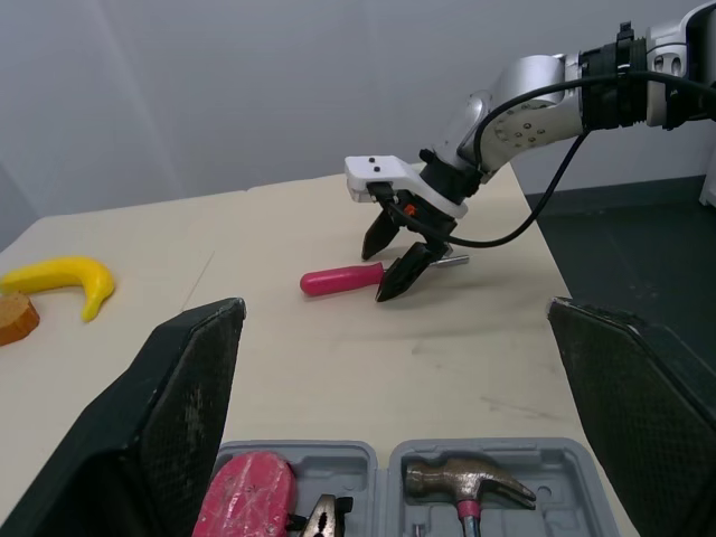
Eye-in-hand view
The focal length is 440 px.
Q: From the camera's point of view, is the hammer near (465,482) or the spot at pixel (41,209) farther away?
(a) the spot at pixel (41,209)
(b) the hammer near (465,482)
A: a
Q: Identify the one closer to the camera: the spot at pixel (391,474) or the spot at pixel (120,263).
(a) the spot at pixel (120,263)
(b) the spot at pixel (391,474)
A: b
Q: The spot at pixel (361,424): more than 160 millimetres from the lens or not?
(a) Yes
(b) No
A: a
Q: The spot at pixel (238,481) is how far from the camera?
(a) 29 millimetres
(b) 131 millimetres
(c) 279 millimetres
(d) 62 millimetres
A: c
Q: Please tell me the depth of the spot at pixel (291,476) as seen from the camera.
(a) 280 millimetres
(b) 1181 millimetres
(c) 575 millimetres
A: a
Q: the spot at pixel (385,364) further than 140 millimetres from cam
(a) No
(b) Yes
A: b
